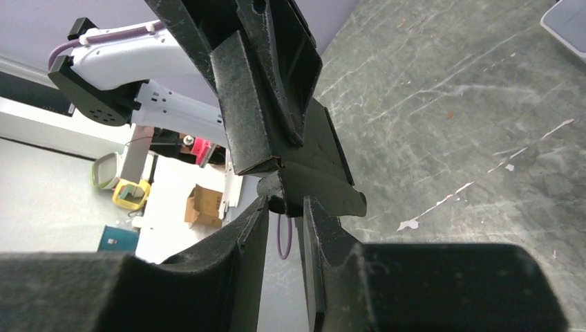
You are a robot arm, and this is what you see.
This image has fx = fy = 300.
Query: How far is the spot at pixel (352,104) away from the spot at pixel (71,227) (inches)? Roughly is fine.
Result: approximately 122in
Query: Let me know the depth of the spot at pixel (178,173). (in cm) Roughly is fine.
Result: approximately 320cm
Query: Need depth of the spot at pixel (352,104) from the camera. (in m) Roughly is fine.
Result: approximately 0.57m
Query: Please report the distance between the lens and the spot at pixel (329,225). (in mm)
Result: approximately 101mm
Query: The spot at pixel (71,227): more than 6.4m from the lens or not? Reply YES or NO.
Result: NO
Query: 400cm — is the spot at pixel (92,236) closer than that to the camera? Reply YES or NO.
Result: YES
